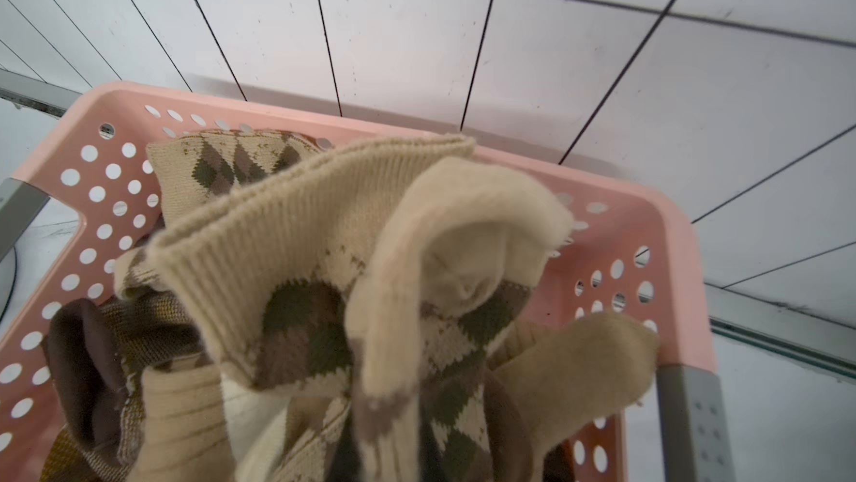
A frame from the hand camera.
**How far should the end effector advance along its axis to be level with the pink basket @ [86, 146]? I need it in m. Digits only.**
0.115

**Find the gripper displacement, left-right and up-down in the camera view, that aligns it with the pink basket. I need it in m. Digits only. Count left and down as positive.**
(+0.168, -0.040)

